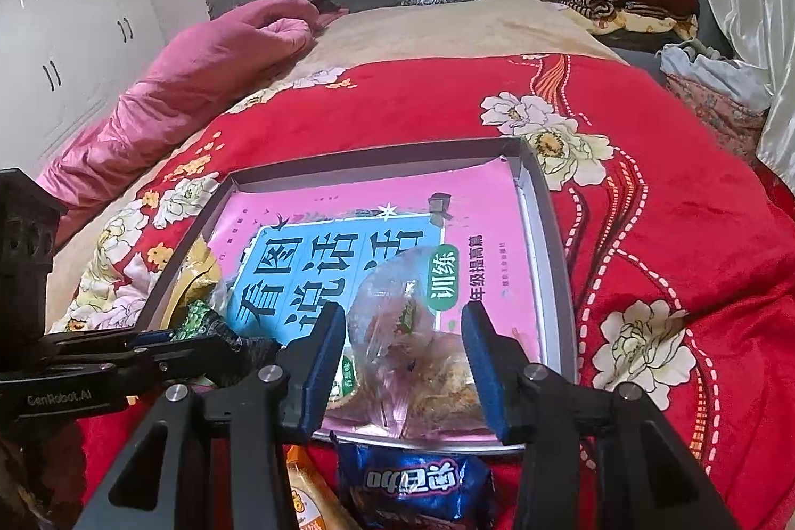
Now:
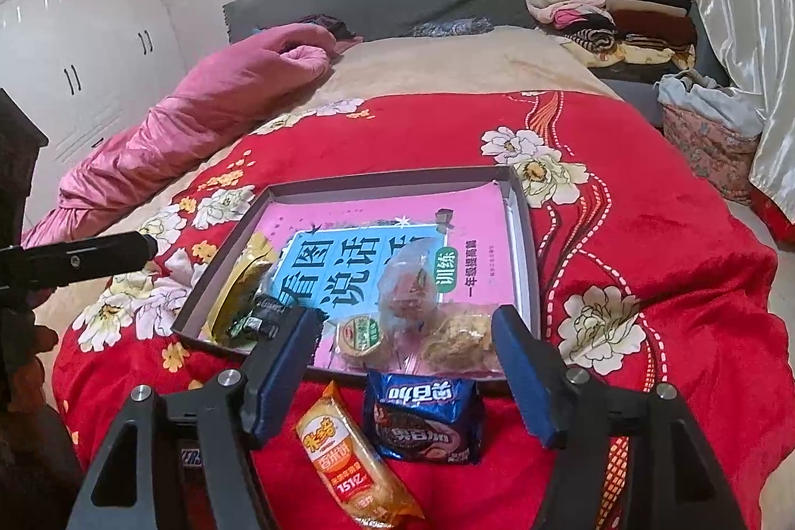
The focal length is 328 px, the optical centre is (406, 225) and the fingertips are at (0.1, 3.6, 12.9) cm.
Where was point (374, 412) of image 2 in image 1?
[350, 492]
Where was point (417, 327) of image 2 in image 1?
[407, 367]
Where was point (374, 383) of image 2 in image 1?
[346, 461]
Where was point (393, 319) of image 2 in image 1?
[375, 357]
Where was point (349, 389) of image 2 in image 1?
[320, 448]
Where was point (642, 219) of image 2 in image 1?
[688, 207]
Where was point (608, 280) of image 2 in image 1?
[655, 292]
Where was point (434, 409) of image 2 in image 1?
[430, 503]
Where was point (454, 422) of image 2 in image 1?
[459, 518]
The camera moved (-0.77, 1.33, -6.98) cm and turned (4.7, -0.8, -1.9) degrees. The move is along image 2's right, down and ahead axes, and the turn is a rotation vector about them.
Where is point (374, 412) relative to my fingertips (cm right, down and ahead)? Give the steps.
Same point in image 1: (350, 492)
Lens distortion: too large to triangulate
Estimated depth ≈ 16.8 cm
Right of the camera ≈ -1.9 cm
Down from the camera ≈ 10.8 cm
From the fingertips = (right, down, depth) - fingertips = (-1.9, 10.8, 16.8) - (0.1, 3.6, 12.9) = (-2.0, 7.2, 3.9) cm
Between the fingers? no
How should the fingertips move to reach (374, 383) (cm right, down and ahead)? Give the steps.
Same point in image 1: (346, 461)
Lens distortion: too large to triangulate
Estimated depth ≈ 16.4 cm
Right of the camera ≈ -1.8 cm
Down from the camera ≈ 8.6 cm
From the fingertips = (right, down, depth) - fingertips = (-1.8, 8.6, 16.4) - (0.1, 3.6, 12.9) = (-1.9, 5.0, 3.5) cm
Between the fingers? no
